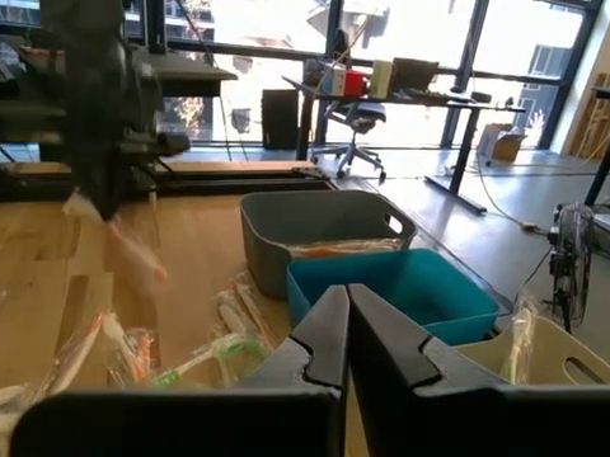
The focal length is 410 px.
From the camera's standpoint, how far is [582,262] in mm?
1706

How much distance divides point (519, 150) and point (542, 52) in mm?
1026

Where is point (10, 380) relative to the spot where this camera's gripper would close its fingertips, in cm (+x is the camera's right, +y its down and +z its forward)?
(-25.0, 10.4, 22.5)

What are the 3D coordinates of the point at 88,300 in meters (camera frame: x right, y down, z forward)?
(-0.227, 0.075, 0.434)

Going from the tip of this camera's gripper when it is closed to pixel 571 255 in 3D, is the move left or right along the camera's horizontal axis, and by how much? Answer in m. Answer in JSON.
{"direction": "right", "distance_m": 1.114}

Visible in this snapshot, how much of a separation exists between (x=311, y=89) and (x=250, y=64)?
1290mm

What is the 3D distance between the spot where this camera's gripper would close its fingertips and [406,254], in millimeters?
378

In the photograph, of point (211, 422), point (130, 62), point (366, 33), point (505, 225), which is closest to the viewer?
point (211, 422)

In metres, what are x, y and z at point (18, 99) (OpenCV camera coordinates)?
(-0.608, -0.274, 0.880)

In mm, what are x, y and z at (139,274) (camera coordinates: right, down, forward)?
(-194, 54, 487)

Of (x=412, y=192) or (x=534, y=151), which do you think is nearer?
(x=412, y=192)

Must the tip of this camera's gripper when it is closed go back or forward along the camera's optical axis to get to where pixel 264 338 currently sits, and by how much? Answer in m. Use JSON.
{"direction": "forward", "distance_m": 0.299}

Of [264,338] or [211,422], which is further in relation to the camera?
[264,338]

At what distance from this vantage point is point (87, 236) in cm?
54.9

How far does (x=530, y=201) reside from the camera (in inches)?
130.65

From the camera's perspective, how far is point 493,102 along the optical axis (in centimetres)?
290.4

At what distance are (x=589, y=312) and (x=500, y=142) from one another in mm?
2630

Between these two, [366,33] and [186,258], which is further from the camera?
[366,33]

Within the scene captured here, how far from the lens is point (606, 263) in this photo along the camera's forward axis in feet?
8.378

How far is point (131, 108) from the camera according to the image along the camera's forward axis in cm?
39.7

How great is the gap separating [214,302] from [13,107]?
2.303ft

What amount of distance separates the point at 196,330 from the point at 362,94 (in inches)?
85.11

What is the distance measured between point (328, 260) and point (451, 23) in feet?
13.260

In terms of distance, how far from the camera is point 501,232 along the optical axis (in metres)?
2.759

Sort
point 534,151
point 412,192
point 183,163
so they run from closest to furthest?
point 183,163 < point 412,192 < point 534,151

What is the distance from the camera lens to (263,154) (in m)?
3.492

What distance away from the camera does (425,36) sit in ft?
12.181
